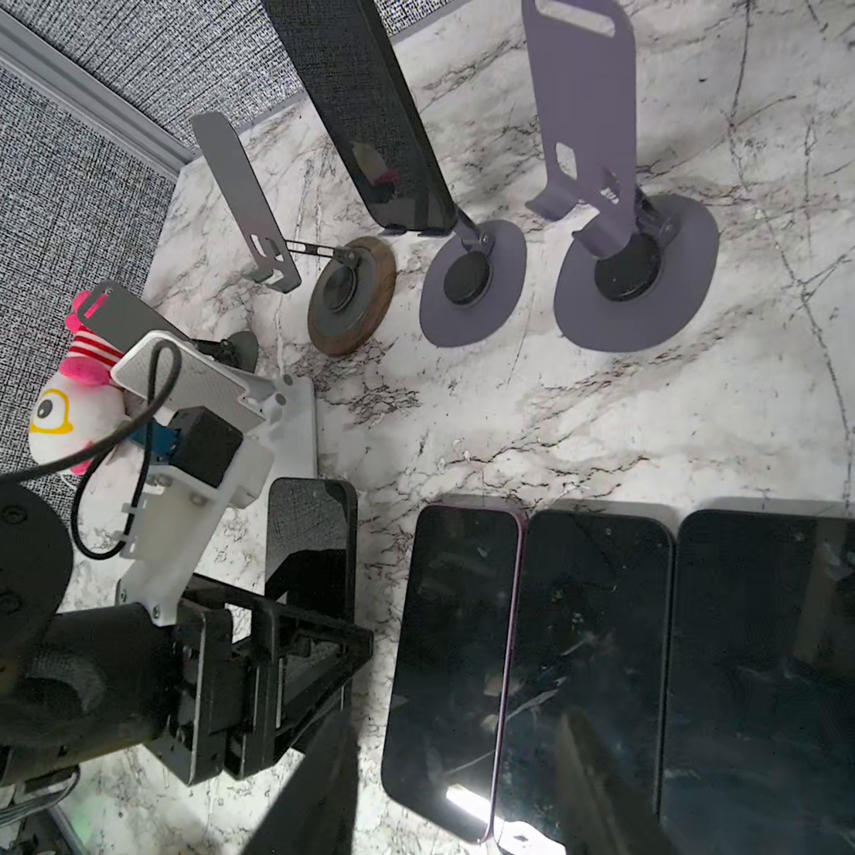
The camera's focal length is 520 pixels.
Prompt: So that the arms' paths don't cross, which object should the left-hand arm in the image handle, the dark phone at pixel [439, 755] or the black phone at pixel [779, 806]?
A. the dark phone
B. the black phone
Response: A

Prompt: Would moving the gripper leftward in the image take it from the black phone at pixel [779, 806] toward the dark phone at pixel [439, 755]?
A. no
B. yes
Response: B

Prompt: If something moved straight from the lens to each object at the same pace, which trip, to the dark phone at pixel [439, 755] or the black phone at pixel [779, 806], would be slower?
A. the dark phone
B. the black phone
Response: A

